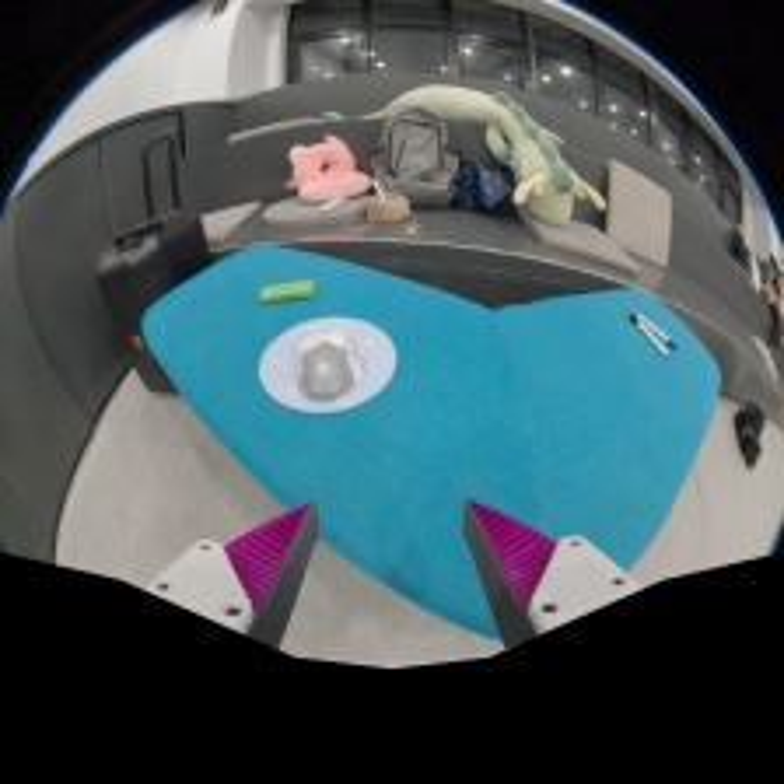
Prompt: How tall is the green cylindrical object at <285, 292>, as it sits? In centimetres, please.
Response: 2.2 cm

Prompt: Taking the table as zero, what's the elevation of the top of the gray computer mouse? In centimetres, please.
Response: 4.3 cm

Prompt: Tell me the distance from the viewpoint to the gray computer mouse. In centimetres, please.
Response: 37.1 cm

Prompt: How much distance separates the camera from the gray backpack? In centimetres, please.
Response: 90.3 cm

